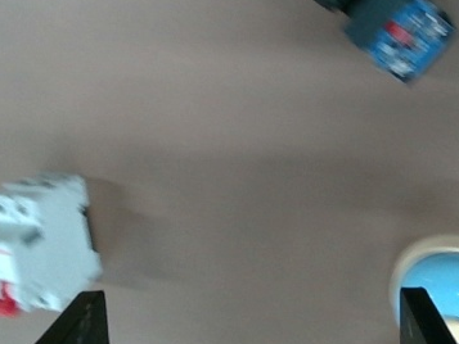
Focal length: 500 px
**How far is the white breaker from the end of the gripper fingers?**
roughly 187 mm

